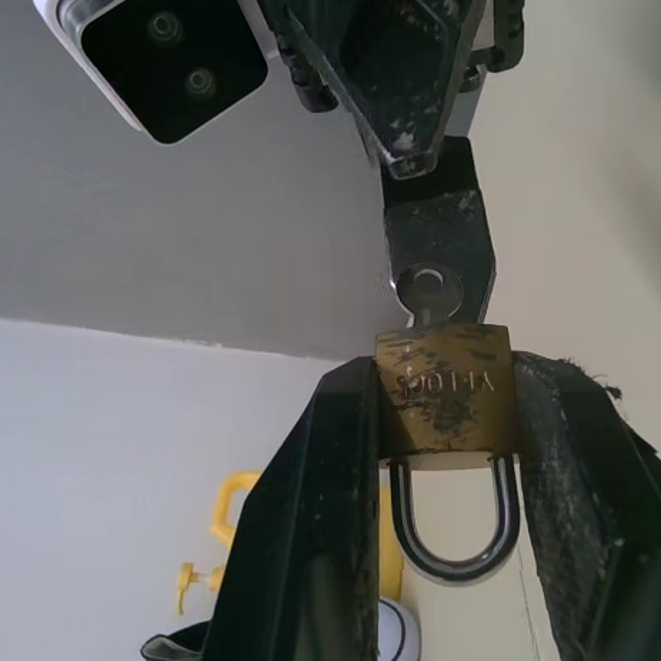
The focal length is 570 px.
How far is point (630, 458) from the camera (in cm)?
6.7
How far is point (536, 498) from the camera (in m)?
0.084
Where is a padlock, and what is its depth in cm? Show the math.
Position in the image: (446, 371)
Edges: (444, 323), (456, 582)
Size in the image = √((456 - 444)² + (582 - 323)²) = 259 px
Actual size ≈ 4.4 cm
Depth = focal length · actual size / size in the image = 570 · 4.4 / 259 = 9.7 cm
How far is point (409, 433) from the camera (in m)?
0.090
